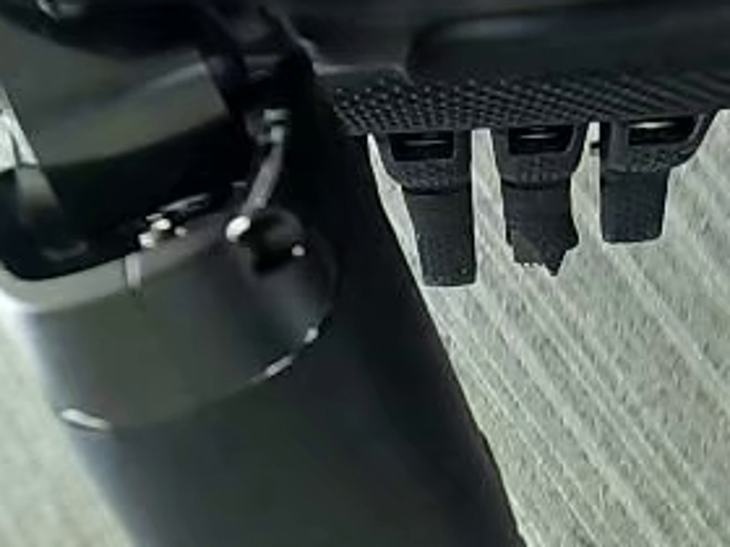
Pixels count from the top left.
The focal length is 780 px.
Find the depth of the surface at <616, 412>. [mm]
613
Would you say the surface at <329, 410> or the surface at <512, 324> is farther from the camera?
surface at <512, 324>
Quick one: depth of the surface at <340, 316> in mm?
68
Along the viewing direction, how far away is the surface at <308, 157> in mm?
65
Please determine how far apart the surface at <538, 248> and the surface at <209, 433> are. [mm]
103
